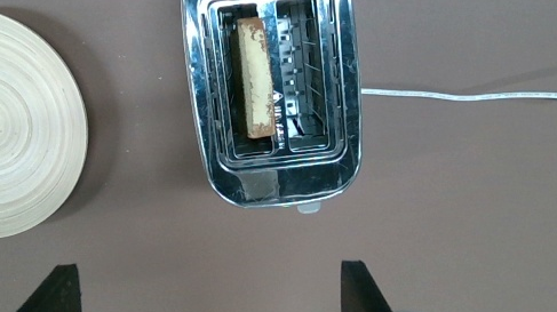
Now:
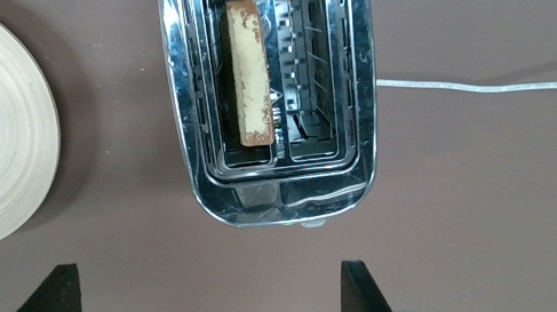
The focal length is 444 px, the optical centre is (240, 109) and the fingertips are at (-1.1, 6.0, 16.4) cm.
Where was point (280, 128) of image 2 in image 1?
[281, 124]
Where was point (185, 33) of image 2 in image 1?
[204, 44]
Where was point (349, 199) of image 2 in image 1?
[338, 184]
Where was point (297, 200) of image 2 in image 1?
[295, 185]
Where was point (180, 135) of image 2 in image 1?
[197, 128]
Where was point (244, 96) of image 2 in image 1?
[252, 94]
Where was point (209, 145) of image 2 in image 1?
[222, 138]
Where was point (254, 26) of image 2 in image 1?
[260, 39]
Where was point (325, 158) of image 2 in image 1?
[318, 149]
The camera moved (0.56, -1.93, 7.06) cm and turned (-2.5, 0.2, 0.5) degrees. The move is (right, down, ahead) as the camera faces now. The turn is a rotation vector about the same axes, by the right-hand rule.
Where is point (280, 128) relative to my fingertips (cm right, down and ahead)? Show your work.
In image 1: (281, 124)
Lens distortion: small
With the camera's turn undone = (281, 124) rotated by (2.5, -0.2, -0.5) degrees = (279, 104)
Disparity in y = 104 − 128 = -24 px
Pixels from centre = 104 − 109 = -5 px
Depth = (focal length × move down − pixels from centre × move ahead) / disparity = (444 × (-1.93) − (-5) × 7.06) / (-24) = (-856.92 − (-35.3)) / (-24) = -821.62 / (-24) = 34.2 cm
Right of the camera = (x − centre x) × depth / focal length = (280 − 240) × 34.2 / 444 = 3.1 cm
Down from the camera = (y − centre y) × depth / focal length = (128 − 109) × 34.2 / 444 = 1.5 cm
Offset = (right, down, depth) − fingertips = (3.1, 1.5, 34.2) − (-1.1, 6.0, 16.4) = (4.2, -4.5, 17.8) cm
Would closing now pinch that exact spot? no
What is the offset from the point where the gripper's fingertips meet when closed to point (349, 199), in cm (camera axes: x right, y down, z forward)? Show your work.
In image 1: (338, 184)
Lens distortion: small
With the camera's turn undone = (338, 184) rotated by (2.5, -0.2, -0.5) degrees = (336, 163)
Disparity in y = 163 − 199 = -36 px
Pixels from centre = 163 − 109 = 54 px
Depth = (focal length × move down − pixels from centre × move ahead) / disparity = (444 × (-1.93) − 54 × 7.06) / (-36) = (-856.92 − 381.24) / (-36) = -1238.16 / (-36) = 34.4 cm
Right of the camera = (x − centre x) × depth / focal length = (349 − 240) × 34.4 / 444 = 8.4 cm
Down from the camera = (y − centre y) × depth / focal length = (199 − 109) × 34.4 / 444 = 7.0 cm
Offset = (right, down, depth) − fingertips = (8.4, 7.0, 34.4) − (-1.1, 6.0, 16.4) = (9.5, 1.0, 18.0) cm
Would closing now pinch that exact spot? no
